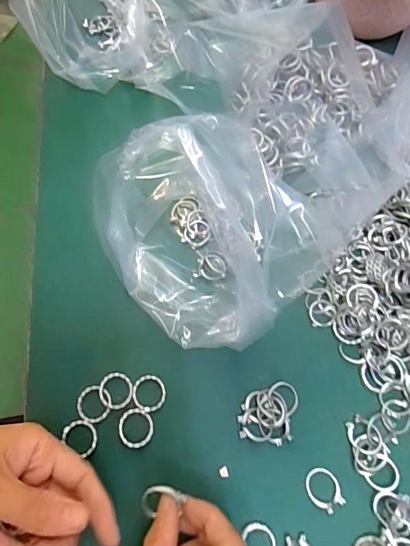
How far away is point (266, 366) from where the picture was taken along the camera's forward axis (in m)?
0.313

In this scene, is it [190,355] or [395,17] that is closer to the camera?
[190,355]

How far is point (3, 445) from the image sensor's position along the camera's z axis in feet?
0.753

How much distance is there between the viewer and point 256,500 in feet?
0.937

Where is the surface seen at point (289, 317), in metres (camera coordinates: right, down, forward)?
(0.065, 0.033, 0.325)

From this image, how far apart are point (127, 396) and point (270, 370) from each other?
105 mm

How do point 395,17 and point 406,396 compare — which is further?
point 395,17

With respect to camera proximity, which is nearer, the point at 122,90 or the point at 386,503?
the point at 386,503

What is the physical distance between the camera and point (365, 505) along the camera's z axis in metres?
0.290

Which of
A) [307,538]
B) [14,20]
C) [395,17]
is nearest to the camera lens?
[307,538]

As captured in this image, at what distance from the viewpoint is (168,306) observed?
30.8 cm

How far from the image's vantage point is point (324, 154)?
1.168 ft

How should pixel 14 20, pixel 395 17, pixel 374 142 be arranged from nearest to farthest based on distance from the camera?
pixel 374 142, pixel 395 17, pixel 14 20

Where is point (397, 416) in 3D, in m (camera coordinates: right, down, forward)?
(0.133, 0.097, 0.306)

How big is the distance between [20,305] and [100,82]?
81.2cm

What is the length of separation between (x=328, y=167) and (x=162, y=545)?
0.296m

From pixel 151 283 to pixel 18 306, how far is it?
33.01 inches

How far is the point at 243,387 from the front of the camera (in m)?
0.307

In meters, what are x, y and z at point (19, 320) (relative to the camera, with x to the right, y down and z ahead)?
(-0.478, 0.118, 1.020)

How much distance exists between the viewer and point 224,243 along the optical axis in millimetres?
335

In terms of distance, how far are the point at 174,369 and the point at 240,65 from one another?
0.287m

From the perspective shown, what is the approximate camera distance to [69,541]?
0.235 meters

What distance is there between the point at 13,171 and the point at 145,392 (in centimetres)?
108.0
